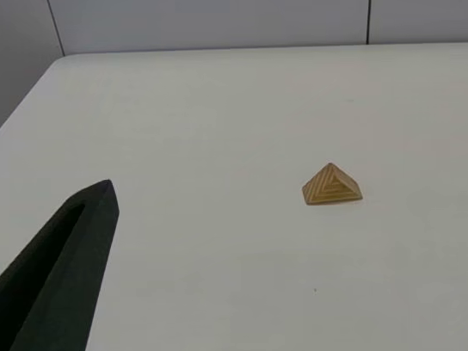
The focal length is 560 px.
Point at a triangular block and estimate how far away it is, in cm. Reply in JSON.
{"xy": [330, 186], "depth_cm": 46.0}
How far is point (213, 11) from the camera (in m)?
0.69
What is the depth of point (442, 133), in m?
0.54
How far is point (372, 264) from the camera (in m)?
0.41
